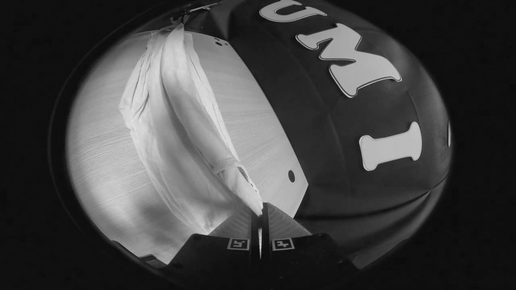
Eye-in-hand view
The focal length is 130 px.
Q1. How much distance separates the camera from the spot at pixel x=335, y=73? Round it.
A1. roughly 34 cm

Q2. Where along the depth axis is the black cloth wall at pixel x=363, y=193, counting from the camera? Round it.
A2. roughly 41 cm

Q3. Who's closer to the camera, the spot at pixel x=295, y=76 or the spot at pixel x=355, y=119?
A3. the spot at pixel x=355, y=119

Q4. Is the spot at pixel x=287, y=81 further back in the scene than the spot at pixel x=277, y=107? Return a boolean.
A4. false

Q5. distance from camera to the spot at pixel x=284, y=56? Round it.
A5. roughly 42 cm

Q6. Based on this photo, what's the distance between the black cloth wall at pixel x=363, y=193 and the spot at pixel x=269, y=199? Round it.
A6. roughly 45 cm

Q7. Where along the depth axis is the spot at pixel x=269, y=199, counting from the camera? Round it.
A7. roughly 37 cm

